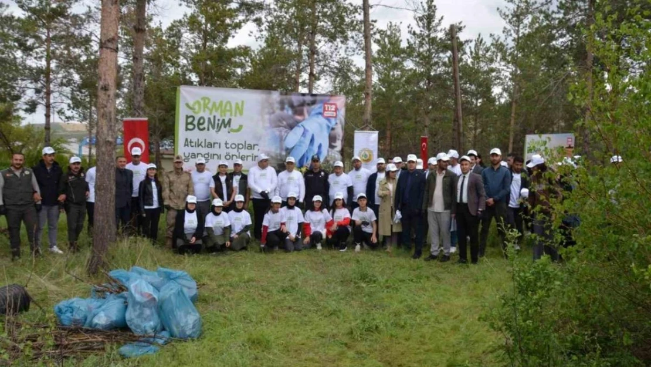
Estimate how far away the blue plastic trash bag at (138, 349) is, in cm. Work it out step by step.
Opposite edges: (118, 352), (158, 346)
Real span ≈ 37.1 cm
Span in pixels = √((158 − 118)² + (352 − 346)²) = 40 px
Focal length ≈ 520 px
Distance from the camera = focal length × real span / span in pixels = 520 × 37.1 / 40 = 482.3 cm
